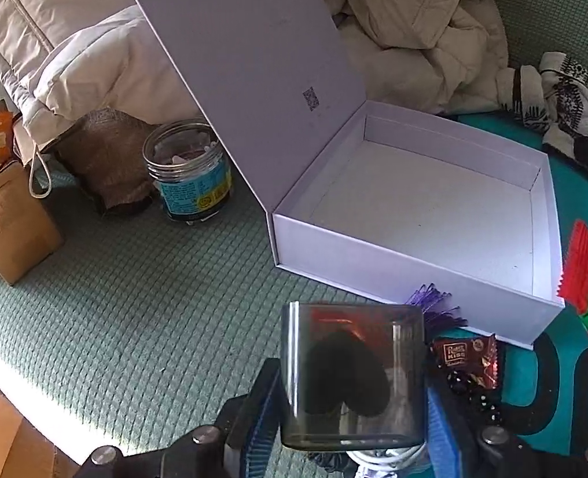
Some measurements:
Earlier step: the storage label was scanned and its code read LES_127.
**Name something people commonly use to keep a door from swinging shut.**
A doorstop

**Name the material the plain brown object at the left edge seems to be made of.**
Cardboard

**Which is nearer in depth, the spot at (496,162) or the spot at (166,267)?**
Between the spot at (496,162) and the spot at (166,267), the one closer to the camera is the spot at (166,267).

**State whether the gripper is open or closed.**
The gripper is open, with its two sides apart.

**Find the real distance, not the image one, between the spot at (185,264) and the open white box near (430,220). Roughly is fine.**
The spot at (185,264) and the open white box near (430,220) sit about 27 centimeters from each other.

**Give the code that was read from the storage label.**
LES_127

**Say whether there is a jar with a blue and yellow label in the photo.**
Yes, there is a jar with a blue and yellow label.

